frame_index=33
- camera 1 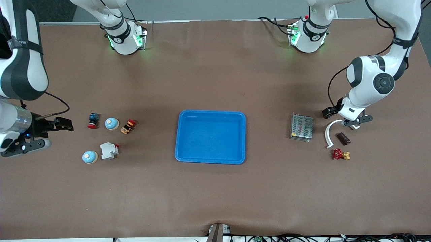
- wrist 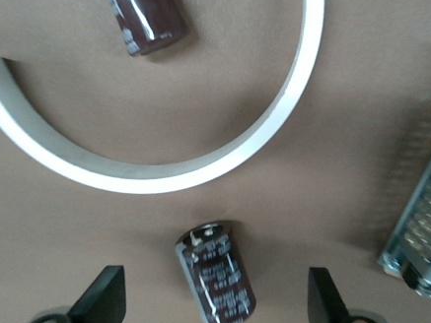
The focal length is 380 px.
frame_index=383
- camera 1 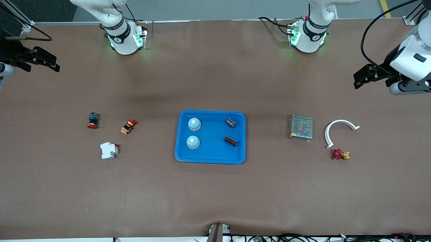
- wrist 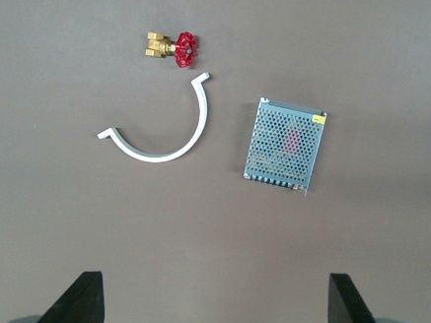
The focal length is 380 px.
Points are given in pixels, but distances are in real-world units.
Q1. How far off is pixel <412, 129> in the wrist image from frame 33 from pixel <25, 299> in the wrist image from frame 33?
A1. About 234 millimetres

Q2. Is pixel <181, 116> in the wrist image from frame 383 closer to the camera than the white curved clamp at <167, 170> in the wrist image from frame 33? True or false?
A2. False

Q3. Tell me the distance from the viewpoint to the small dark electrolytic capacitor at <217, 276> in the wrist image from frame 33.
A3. About 189 millimetres

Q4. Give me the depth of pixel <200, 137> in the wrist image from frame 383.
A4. About 613 millimetres

